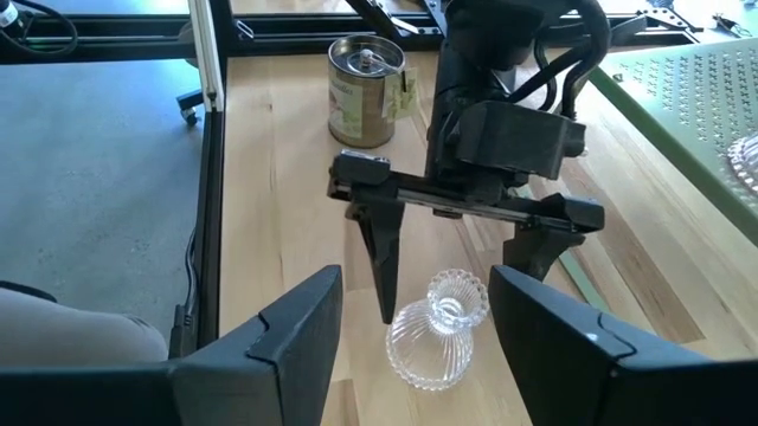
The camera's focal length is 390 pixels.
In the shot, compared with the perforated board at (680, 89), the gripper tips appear lower.
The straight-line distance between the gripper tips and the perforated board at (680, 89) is 29.9 centimeters.
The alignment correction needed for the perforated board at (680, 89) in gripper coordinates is 21.1 centimeters right and 4.3 centimeters up.
